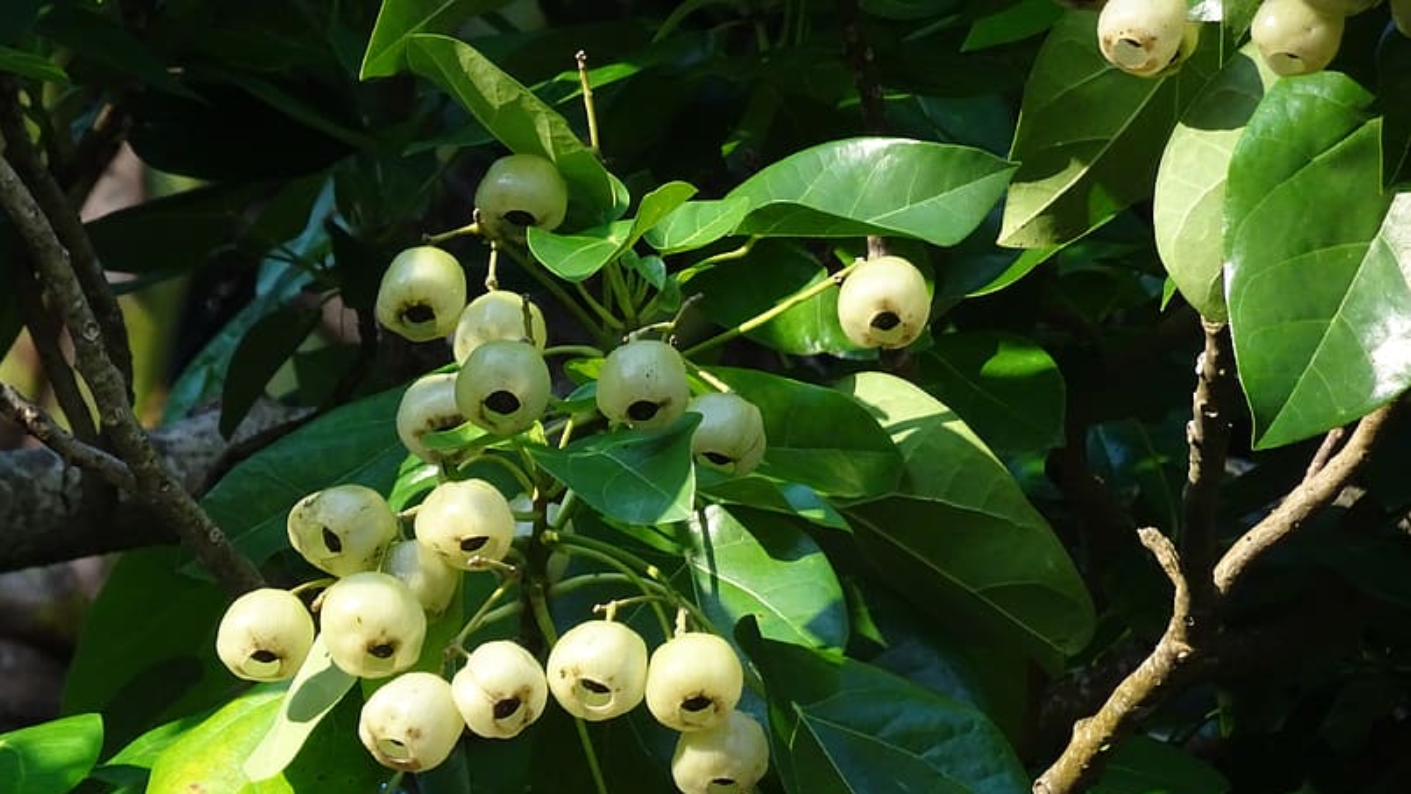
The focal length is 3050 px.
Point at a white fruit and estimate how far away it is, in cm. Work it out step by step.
Location: (342, 528)
Opposite edges: (288, 533), (397, 523)
Span in pixels = sqrt((397 - 288)^2 + (533 - 523)^2) = 109 px
Real span ≈ 2.8 cm
Distance from the camera = focal length * real span / span in pixels = 3050 * 2.8 / 109 = 78.3 cm
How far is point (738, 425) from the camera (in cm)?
78.1
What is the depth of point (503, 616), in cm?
81.0
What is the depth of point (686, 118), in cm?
103.5
